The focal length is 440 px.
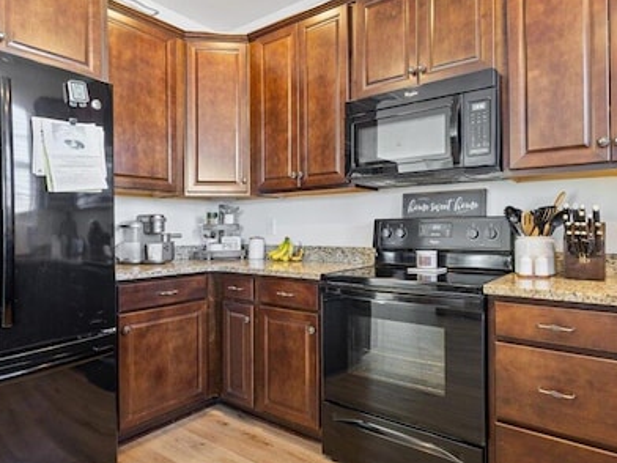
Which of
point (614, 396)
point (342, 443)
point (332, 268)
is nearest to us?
point (614, 396)

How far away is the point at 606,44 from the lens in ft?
5.68

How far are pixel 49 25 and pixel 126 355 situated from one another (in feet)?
5.15

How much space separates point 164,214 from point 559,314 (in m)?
2.43

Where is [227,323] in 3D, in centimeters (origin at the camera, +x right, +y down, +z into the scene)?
(-49, 55, 265)

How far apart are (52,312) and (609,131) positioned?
90.8 inches

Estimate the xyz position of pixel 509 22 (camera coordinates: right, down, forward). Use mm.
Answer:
(892, -931, 1947)

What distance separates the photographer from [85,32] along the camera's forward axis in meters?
1.99

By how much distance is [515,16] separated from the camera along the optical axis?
1931 mm

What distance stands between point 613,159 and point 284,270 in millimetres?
1583

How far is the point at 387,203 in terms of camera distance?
8.86 ft

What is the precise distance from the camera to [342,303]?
215cm

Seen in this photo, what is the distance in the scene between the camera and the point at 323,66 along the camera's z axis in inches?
101

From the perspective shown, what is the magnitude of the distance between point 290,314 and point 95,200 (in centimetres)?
112

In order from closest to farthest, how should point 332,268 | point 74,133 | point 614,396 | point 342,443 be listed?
point 614,396
point 74,133
point 342,443
point 332,268

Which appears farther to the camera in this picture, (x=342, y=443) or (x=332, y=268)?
(x=332, y=268)

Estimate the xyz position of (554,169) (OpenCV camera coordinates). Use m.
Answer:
(1.05, -0.27, 1.89)

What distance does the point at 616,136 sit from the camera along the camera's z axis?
5.67 feet

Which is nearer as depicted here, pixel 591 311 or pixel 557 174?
pixel 591 311

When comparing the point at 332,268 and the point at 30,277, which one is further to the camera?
the point at 332,268

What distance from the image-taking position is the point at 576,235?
1.81 metres

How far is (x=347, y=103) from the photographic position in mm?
2447

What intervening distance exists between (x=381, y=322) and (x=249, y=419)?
1154 mm
